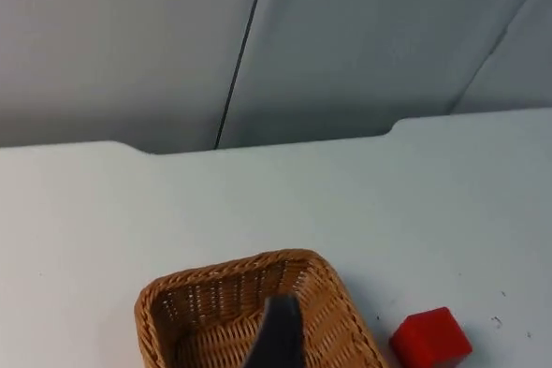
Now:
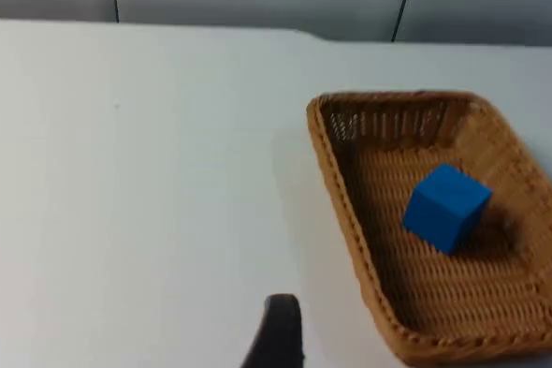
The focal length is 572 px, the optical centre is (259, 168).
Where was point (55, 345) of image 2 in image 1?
out of view
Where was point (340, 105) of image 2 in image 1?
[173, 290]
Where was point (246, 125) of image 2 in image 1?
[60, 309]
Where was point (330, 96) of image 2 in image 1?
[162, 285]
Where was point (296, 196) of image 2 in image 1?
out of view
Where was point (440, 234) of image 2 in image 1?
out of view
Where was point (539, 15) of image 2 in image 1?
[356, 104]
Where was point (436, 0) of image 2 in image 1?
[259, 99]
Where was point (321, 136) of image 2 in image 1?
[154, 353]
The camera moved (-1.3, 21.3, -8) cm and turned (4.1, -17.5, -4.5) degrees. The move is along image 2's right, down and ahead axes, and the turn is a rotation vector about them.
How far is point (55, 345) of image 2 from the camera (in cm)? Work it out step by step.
Match in image 1: out of view, so can't triangulate
Estimated depth ≈ 43.9 cm
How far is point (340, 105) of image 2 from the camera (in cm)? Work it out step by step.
Match in image 1: (173, 290)
Lens distortion: small
Corrected for the turn = (173, 290) rotated by (-4.1, 17.5, 4.5) degrees = (338, 333)
Shift in y = 333 - 105 = 228 px
Pixels from centre = 333 - 168 = 165 px
Depth = (focal length * move down - pixels from centre * move ahead) / shift = (572 * 21.3 - 165 * (-8)) / 228 = (12183.6 - (-1320)) / 228 = 13503.6 / 228 = 59.2 cm
